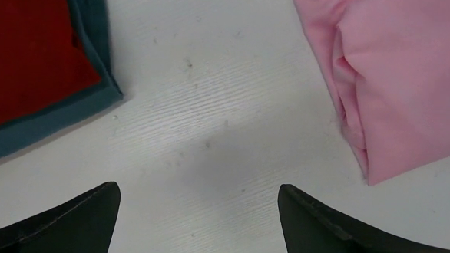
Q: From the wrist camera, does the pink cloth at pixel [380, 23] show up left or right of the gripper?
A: Right.
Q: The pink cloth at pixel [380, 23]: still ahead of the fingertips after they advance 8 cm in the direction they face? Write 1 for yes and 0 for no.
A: 1
